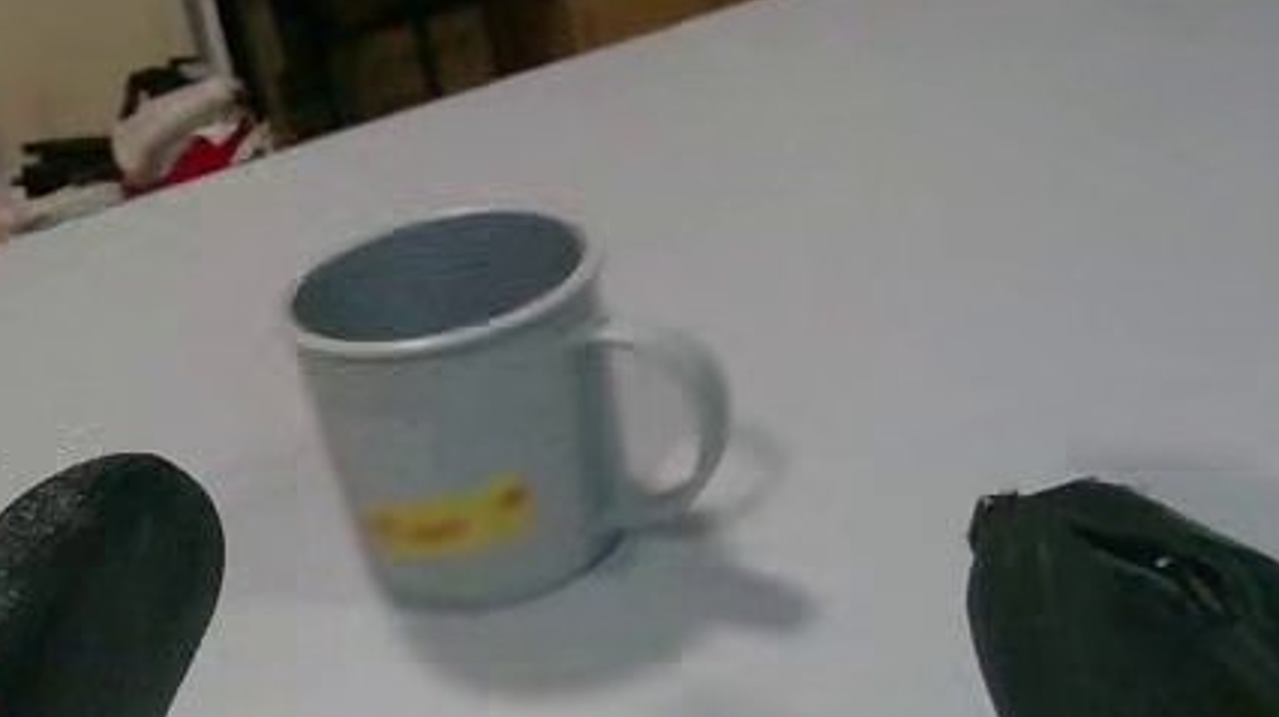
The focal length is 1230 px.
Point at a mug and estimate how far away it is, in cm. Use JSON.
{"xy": [463, 397], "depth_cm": 28.5}
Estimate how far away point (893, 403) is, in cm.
36.7
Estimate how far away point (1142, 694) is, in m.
0.08
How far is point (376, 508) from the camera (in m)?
0.30
